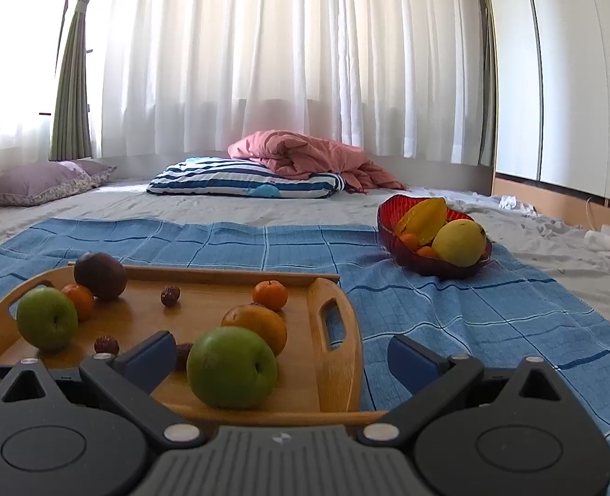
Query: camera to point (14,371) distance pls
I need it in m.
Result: 0.062 metres
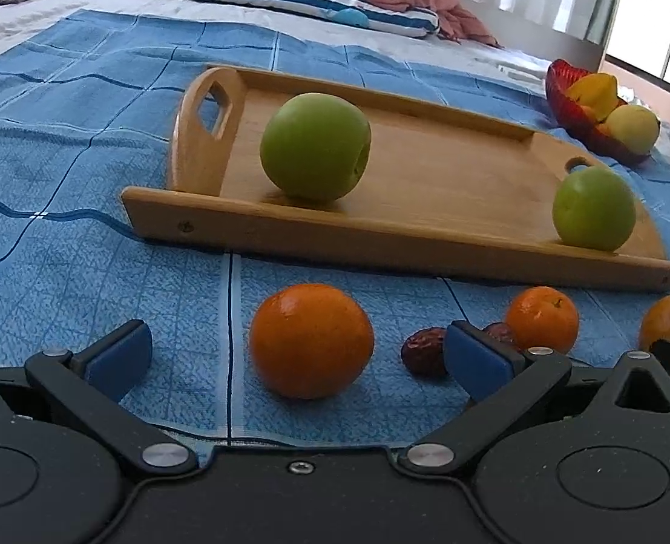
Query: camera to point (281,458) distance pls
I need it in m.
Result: 0.064 metres
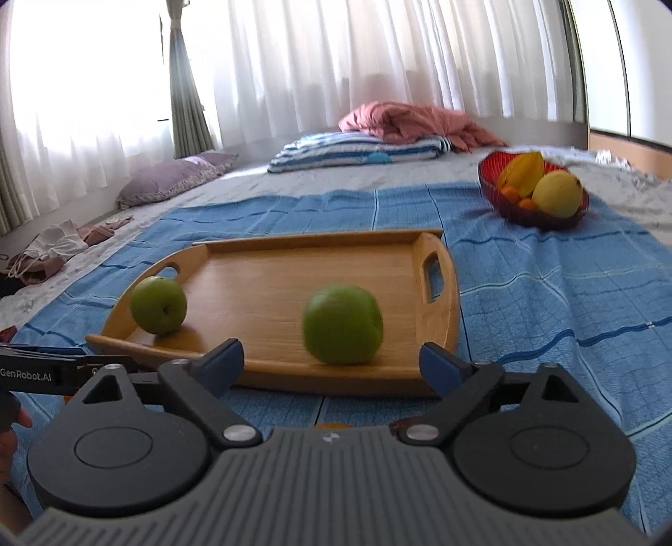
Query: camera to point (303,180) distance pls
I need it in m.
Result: 0.971 metres
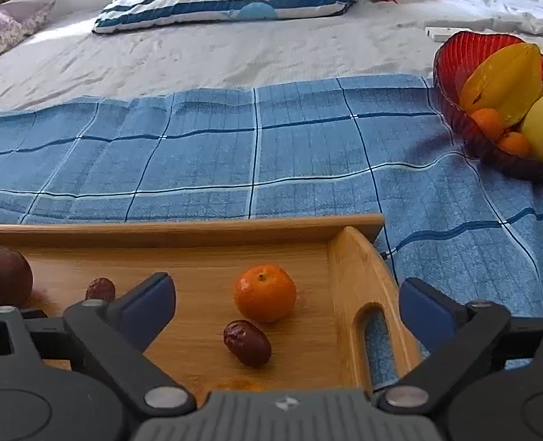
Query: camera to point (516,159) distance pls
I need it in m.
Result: 0.329 metres
